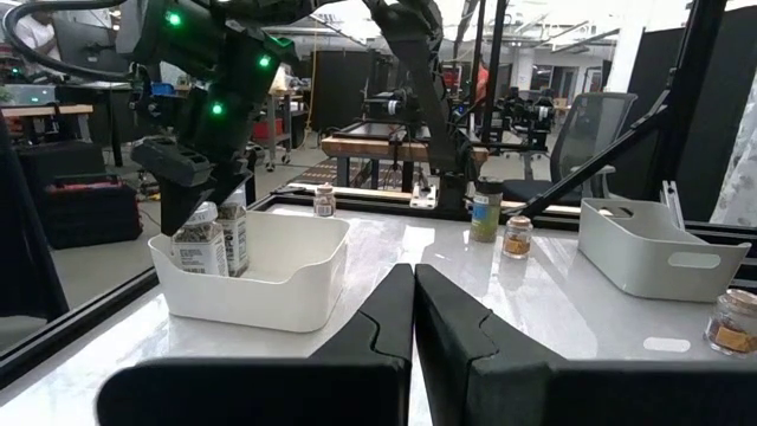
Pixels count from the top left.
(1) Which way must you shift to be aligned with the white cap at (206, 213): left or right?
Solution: Left
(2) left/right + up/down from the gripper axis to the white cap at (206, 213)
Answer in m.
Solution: Left: 0.185 metres / down: 0.072 metres
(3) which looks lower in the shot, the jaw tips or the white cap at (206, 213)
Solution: The jaw tips
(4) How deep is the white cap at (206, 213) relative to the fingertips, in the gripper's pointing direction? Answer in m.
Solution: 0.260 metres
